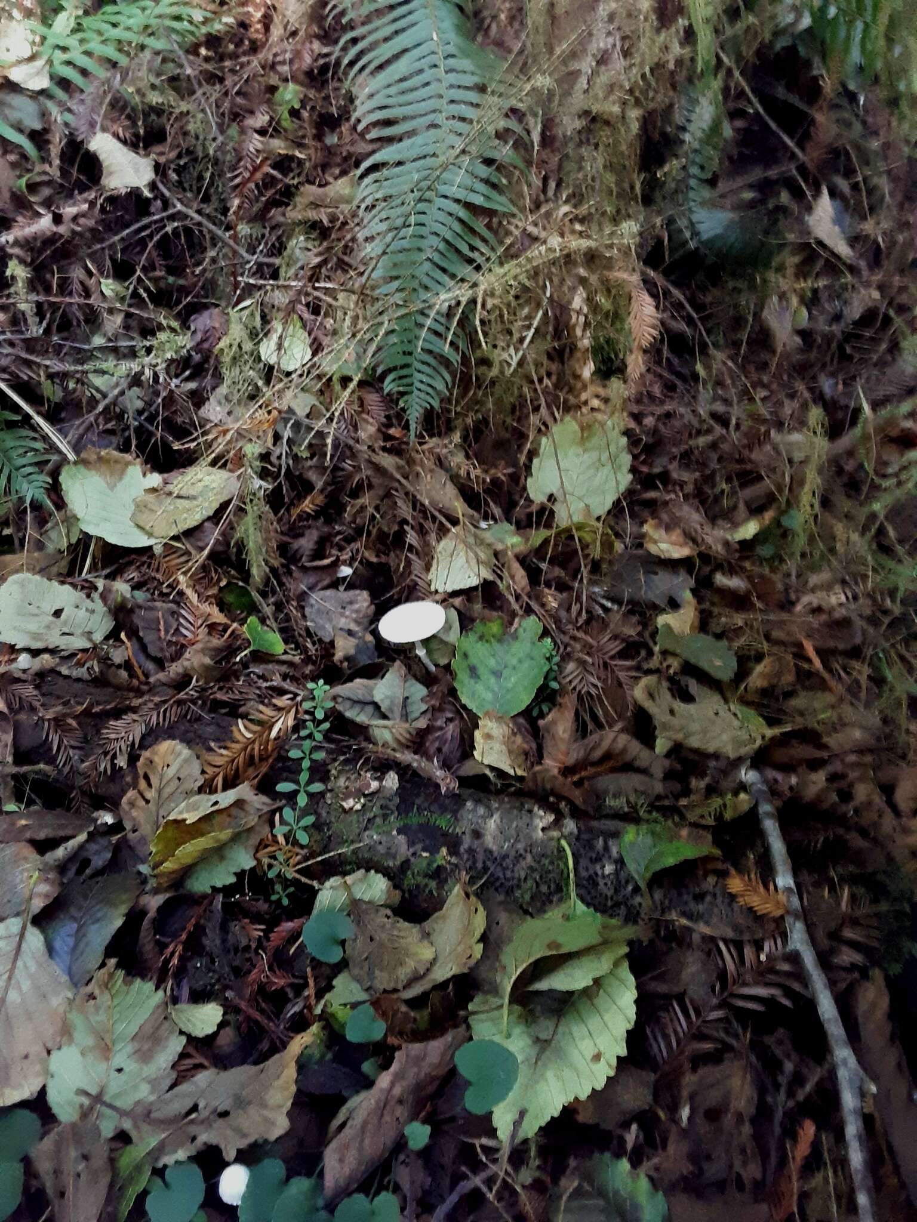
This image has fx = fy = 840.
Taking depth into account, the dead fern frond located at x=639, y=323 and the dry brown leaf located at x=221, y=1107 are 45.2 cm apart.
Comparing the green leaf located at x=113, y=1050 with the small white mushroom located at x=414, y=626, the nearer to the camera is the green leaf.
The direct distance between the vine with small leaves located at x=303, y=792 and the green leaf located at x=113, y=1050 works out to 13.7 cm.
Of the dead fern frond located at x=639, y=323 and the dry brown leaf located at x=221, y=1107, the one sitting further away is the dead fern frond.
